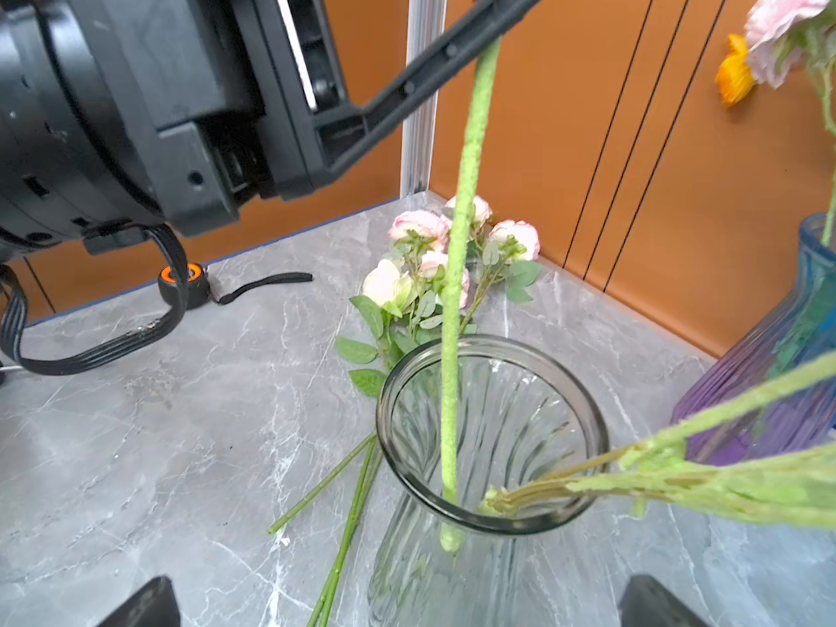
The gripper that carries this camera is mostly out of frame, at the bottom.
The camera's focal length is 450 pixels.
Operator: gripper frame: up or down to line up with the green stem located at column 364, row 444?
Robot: down
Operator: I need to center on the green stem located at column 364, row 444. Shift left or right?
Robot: left
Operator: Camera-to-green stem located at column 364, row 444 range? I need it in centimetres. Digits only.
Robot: 42.6
